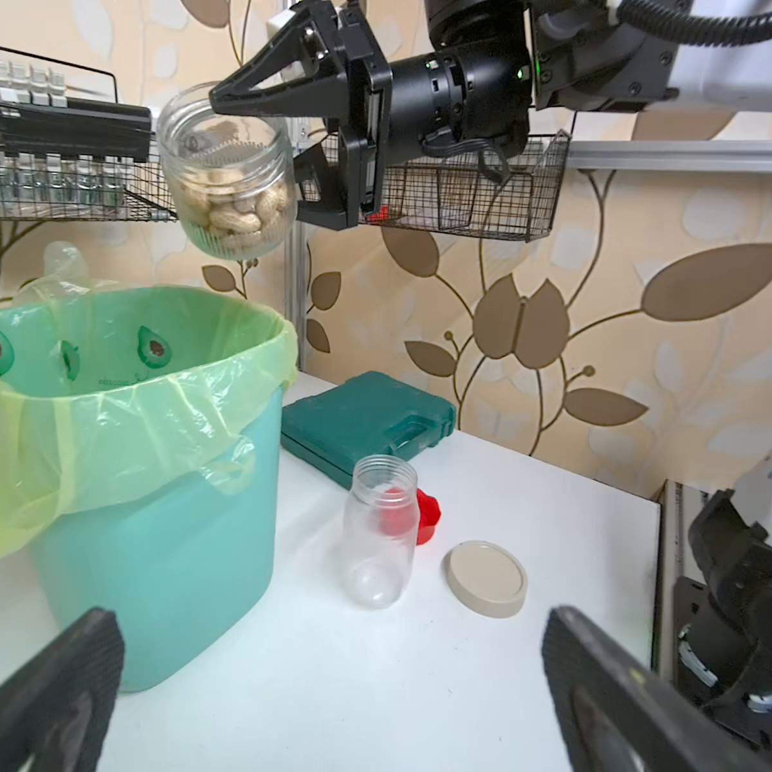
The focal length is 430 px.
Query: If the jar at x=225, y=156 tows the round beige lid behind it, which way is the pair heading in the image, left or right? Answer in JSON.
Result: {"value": "left"}
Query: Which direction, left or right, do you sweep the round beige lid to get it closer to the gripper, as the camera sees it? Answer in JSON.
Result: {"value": "left"}
